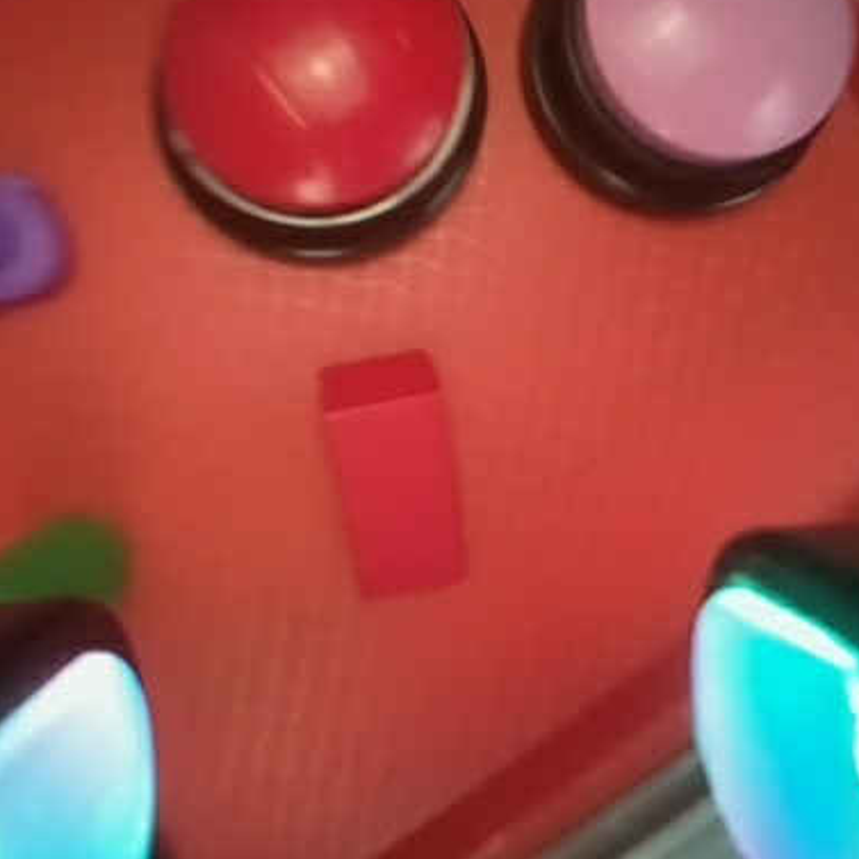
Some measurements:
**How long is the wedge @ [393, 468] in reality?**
Maybe 6cm.

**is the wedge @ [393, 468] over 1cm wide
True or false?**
true

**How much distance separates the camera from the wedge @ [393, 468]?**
Somewhere near 19cm.

